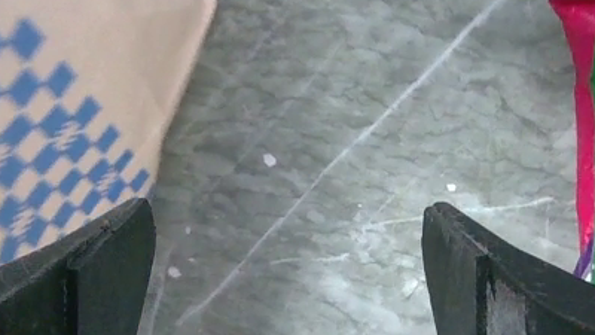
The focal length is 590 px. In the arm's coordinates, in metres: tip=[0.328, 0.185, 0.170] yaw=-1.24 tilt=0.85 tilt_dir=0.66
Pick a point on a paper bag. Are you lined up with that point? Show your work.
Paper bag: pixel (17, 24)
Going straight down, the gripper lands at: (409, 148)
Error right in the picture ≈ -0.103 m
Error up in the picture ≈ 0.050 m
Picture right, in the arm's axes = (cos(yaw), sin(yaw)) = (cos(-1.24), sin(-1.24)) = (0.325, -0.946)
Picture up, in the arm's axes = (-sin(yaw), cos(yaw)) = (0.946, 0.325)
Move = error right × picture right + error up × picture up = -0.103 × (0.325, -0.946) + 0.050 × (0.946, 0.325) = (0.014, 0.114) m
Goal = tip + move = (0.328, 0.185) + (0.014, 0.114) = (0.342, 0.299) m
Distance to move = √(0.014² + 0.114²) = 0.115 m
Lined up (within 0.02 m)? 0.115 ≥ 0.02, so no
